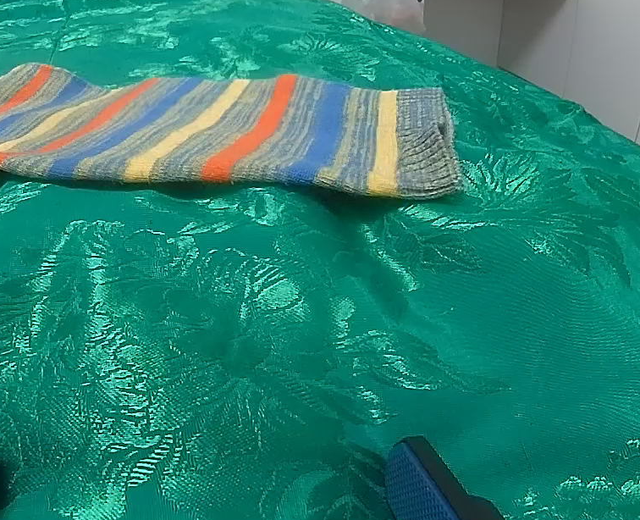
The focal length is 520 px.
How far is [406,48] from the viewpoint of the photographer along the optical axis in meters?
0.337

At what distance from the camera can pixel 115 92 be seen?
0.823 ft

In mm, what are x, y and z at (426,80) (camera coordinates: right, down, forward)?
(64, -99, 279)

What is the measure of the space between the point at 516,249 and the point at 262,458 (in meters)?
0.102

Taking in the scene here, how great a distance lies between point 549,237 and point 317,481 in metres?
0.112

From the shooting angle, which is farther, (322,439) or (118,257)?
(118,257)

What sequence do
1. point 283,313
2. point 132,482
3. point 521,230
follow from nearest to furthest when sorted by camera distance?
point 132,482 < point 283,313 < point 521,230

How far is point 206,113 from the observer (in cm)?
22.3

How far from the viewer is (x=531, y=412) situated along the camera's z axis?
11.5 cm

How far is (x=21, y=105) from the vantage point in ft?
0.789

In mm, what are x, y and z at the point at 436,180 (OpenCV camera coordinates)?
(41, -27, 179)

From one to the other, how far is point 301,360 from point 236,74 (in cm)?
21.7

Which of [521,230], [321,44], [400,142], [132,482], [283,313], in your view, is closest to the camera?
[132,482]

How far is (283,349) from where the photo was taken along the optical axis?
0.405 feet

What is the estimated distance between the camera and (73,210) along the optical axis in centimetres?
15.8

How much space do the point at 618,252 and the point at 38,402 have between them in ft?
0.593

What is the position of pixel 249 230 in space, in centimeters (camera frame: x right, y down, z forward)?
(-2.1, -0.9, 15.6)

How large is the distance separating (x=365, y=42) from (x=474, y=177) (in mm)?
184

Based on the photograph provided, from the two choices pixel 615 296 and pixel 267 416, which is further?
pixel 615 296

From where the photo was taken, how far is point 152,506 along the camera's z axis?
89 millimetres

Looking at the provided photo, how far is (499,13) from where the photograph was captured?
2.249 meters

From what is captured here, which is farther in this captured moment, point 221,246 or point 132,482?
point 221,246

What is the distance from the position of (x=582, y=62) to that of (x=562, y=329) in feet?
7.346
